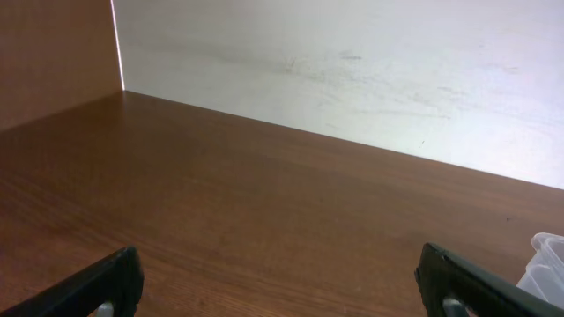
The container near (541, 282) lies at roughly 23.9 cm from the camera.
Relative to the jaws, the side-to-side position of the container is 21.8 cm right.
Aligning the fingers with the container, as seen in the wrist camera, takes a vertical move of 12.6 cm down.
